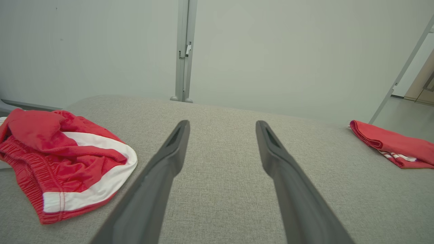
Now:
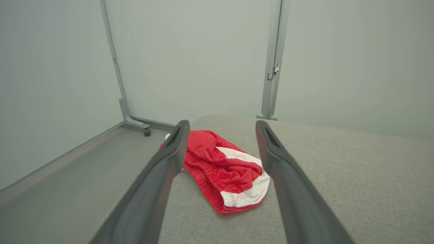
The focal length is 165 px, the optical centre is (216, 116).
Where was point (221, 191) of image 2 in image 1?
[45, 193]
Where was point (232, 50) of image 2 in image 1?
[137, 19]
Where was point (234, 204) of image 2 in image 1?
[62, 208]
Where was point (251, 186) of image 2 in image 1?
[97, 180]
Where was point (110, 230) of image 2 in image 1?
on the gripper
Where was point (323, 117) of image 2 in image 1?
[234, 100]
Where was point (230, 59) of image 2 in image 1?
[135, 29]
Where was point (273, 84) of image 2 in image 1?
[186, 63]
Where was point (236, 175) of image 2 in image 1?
[80, 167]
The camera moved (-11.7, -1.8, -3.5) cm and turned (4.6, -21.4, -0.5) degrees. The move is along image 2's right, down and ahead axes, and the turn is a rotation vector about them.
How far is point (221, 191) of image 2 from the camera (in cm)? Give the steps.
In image 1: (45, 193)
Lens distortion: too large to triangulate
Depth by eye ≈ 24.2 cm
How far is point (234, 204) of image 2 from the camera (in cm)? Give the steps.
In image 1: (62, 208)
Lens distortion: too large to triangulate
Depth by eye ≈ 23.2 cm
